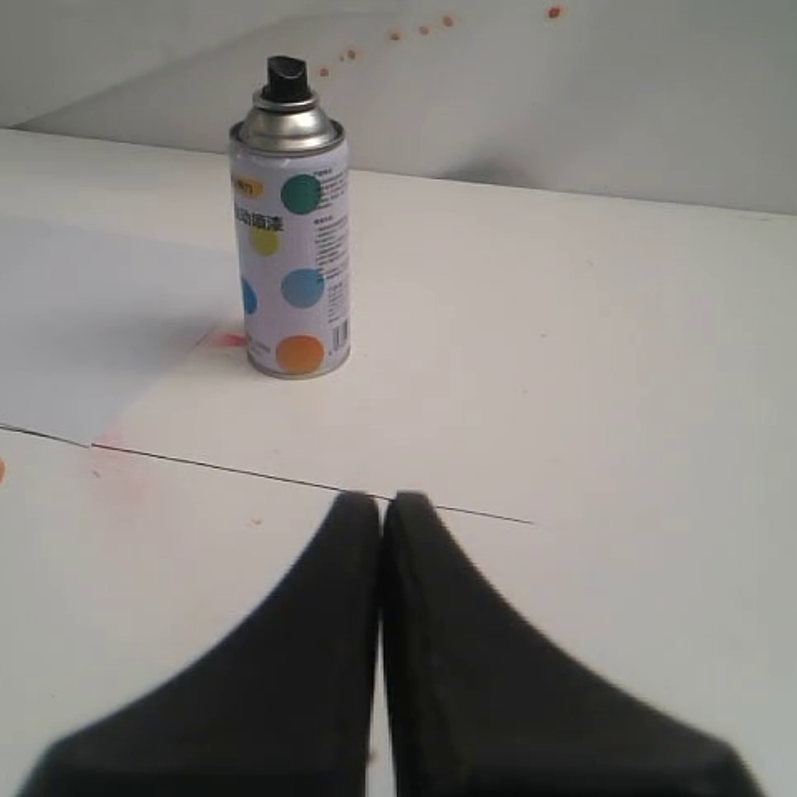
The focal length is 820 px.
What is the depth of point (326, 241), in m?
0.423
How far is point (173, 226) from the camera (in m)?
0.630
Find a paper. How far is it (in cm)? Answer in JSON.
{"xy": [7, 317], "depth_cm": 51.4}
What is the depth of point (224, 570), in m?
0.347
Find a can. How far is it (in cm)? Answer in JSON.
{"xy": [289, 249], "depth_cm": 41.7}
